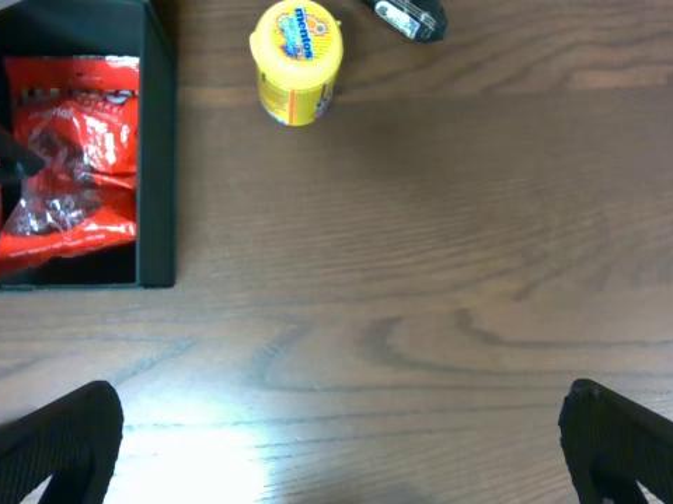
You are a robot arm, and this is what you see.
Prompt: Please verify whether the lens is less than 0.3 m from pixel <361, 158>.
Response: No.

Prompt: dist pixel <107, 419> to pixel <361, 158>?
Response: 0.309 m.

Prompt: Give the depth of pixel <616, 291> relative to the camera.
Response: 0.391 m.

Prompt: Range to pixel <132, 381>?
Response: 0.338 m.

Prompt: Could you estimate how far pixel <233, 352> is from the camera?
Response: 0.349 m.

